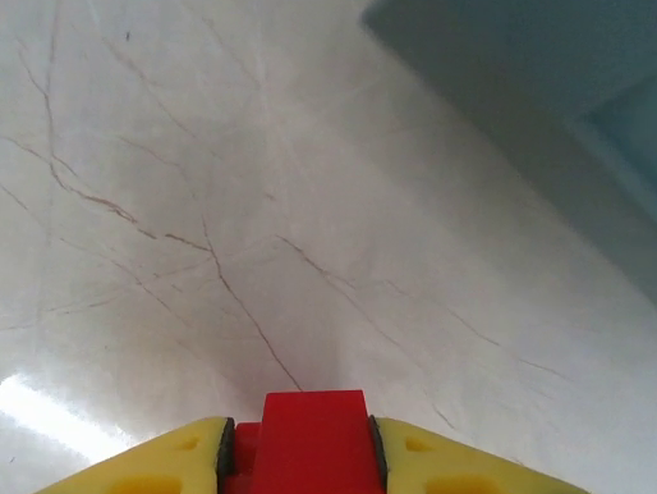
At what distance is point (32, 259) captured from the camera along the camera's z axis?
9.8 cm

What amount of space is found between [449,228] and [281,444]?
0.220 feet

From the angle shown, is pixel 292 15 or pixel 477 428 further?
pixel 477 428

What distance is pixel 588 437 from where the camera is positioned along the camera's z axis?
0.142m

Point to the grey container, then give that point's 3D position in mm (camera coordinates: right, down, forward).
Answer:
(586,65), at (34, -24, 69)

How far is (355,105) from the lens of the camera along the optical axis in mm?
112

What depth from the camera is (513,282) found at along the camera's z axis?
0.422ft

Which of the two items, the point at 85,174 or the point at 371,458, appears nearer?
the point at 371,458

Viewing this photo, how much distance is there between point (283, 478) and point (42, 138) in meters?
0.078

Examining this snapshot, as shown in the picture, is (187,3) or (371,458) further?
(187,3)

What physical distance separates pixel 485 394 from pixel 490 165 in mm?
58

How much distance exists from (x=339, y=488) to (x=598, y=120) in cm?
6.3

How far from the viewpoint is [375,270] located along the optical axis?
119 mm

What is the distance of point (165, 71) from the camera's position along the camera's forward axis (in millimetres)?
100

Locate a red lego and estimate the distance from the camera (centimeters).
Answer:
[311, 475], 6.9 centimeters

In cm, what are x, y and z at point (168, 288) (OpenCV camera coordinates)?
(-3.5, 0.9, 10.7)

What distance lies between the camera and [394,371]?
12.4 centimetres

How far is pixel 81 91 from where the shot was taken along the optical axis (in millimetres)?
97

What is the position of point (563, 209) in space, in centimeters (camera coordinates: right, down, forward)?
(4.4, -0.7, 9.8)
